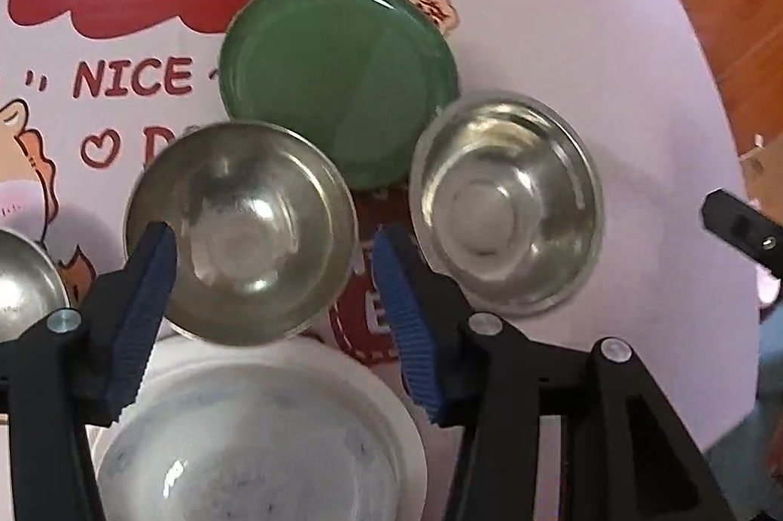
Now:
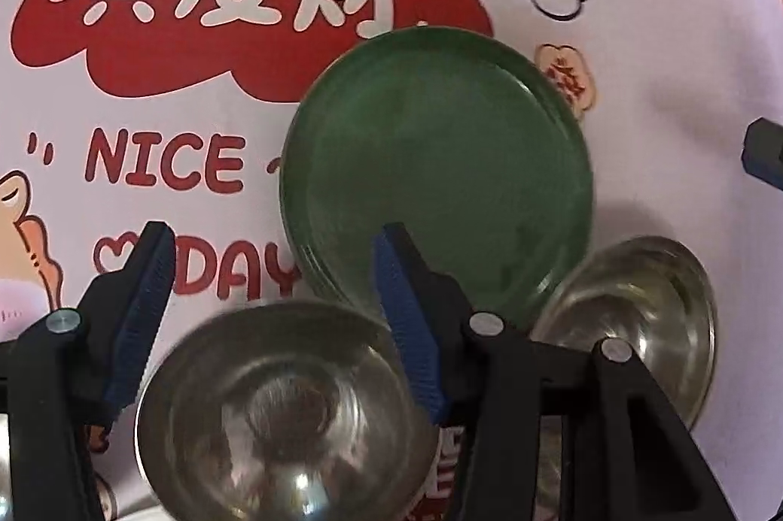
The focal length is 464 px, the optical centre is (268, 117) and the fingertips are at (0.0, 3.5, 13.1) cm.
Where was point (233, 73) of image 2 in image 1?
[181, 17]
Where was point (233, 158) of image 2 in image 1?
[184, 71]
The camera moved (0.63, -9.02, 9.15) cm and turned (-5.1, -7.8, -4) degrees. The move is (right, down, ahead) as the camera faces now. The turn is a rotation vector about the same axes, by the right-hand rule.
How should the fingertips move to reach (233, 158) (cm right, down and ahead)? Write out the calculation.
Match in image 1: (184, 71)
Lens distortion: small
Corrected for the turn = (184, 71) rotated by (5.1, 7.8, 4) degrees = (252, 26)
Parallax in y = 26 - 158 = -132 px
Pixels from centre = 26 - 117 = -91 px
Depth = (focal length * move down - pixels from centre * move ahead) / parallax = (464 * (-9.02) - (-91) * 9.15) / (-132) = (-4185.28 - (-832.65)) / (-132) = -3352.63 / (-132) = 25.4 cm
Right of the camera = (x - centre x) * depth / focal length = (233 - 268) * 25.4 / 464 = -1.9 cm
Down from the camera = (y - centre y) * depth / focal length = (158 - 117) * 25.4 / 464 = 2.2 cm
Offset = (right, down, depth) - fingertips = (-1.9, 2.2, 25.4) - (0.0, 3.5, 13.1) = (-1.9, -1.3, 12.3) cm
If I closed now, would that point be between the fingertips? no
